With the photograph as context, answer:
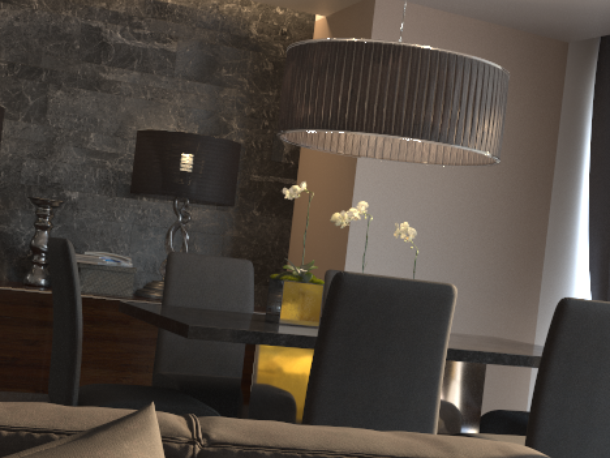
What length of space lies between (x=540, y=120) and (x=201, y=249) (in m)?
2.20

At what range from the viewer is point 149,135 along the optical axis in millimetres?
6466

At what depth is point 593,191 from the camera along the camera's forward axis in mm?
6961

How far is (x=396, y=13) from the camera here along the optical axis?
21.1ft

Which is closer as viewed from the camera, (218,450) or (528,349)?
(218,450)

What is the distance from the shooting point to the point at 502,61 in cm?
673

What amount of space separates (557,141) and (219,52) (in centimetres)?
212

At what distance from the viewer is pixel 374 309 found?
3.05 m

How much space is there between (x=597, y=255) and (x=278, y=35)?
2389 millimetres

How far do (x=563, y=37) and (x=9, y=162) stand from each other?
10.8 ft

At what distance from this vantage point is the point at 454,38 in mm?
6585

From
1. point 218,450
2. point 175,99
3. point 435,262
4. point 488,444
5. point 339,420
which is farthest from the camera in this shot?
point 175,99

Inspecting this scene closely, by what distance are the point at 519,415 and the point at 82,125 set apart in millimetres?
3494

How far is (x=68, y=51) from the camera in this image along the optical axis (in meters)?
6.78

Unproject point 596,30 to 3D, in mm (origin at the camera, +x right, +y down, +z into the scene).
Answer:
(1675, -1138, 6525)

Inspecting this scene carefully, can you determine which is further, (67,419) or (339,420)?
(339,420)

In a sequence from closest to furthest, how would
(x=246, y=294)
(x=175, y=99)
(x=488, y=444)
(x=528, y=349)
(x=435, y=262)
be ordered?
(x=488, y=444)
(x=528, y=349)
(x=246, y=294)
(x=435, y=262)
(x=175, y=99)

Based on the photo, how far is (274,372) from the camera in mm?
3890

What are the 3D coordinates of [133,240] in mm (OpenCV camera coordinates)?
(-1009, 73, 6906)

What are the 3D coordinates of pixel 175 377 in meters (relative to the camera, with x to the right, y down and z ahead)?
(-0.49, 0.56, 4.38)

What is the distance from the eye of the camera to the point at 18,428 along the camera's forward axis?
187cm

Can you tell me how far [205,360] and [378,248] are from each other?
1.89m

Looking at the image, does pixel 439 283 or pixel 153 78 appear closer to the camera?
pixel 439 283
